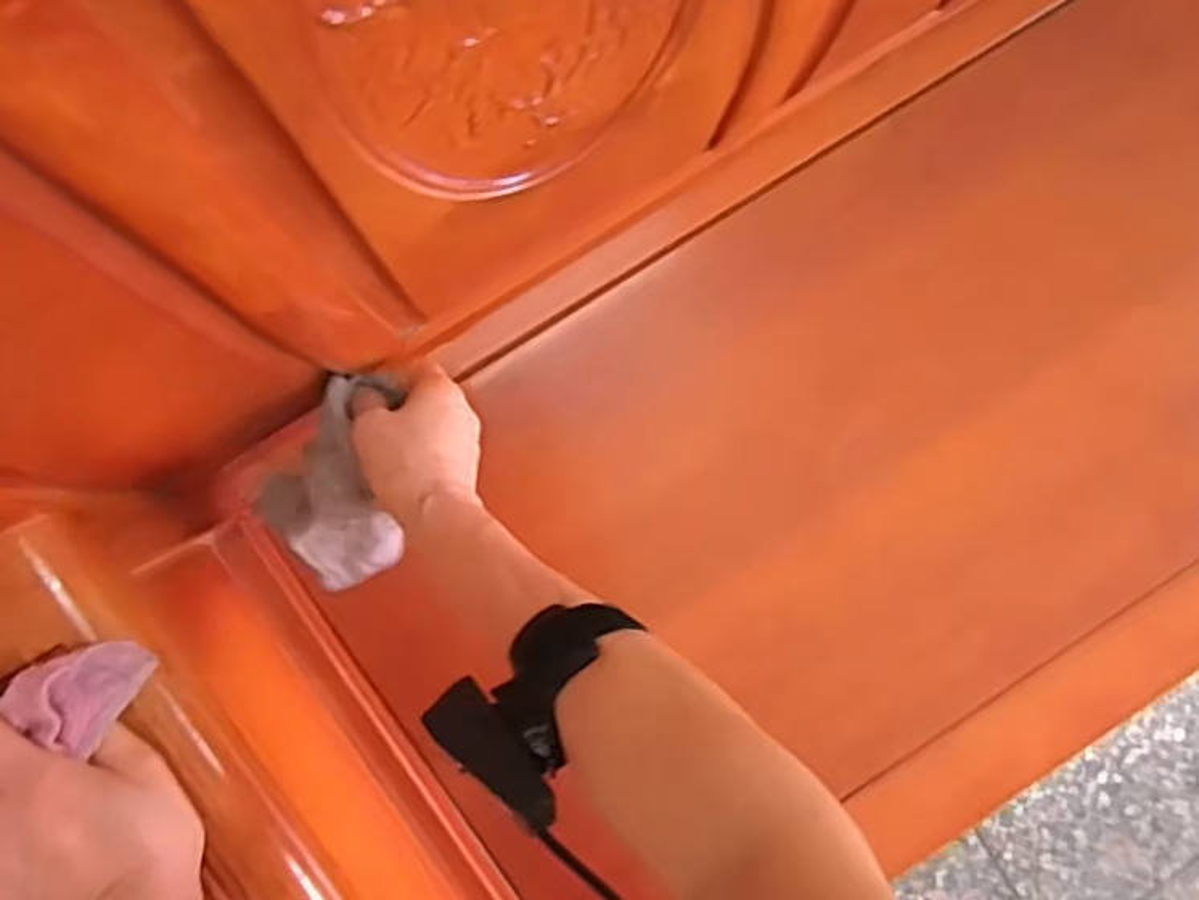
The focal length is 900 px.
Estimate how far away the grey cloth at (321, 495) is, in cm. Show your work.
Endpoints: (334, 374), (334, 591)
True size ≈ 12.9 cm
Size in pixels = 591 - 374 = 217 px
Depth = focal length · true size / size in pixels = 900 · 12.9 / 217 = 53.5 cm
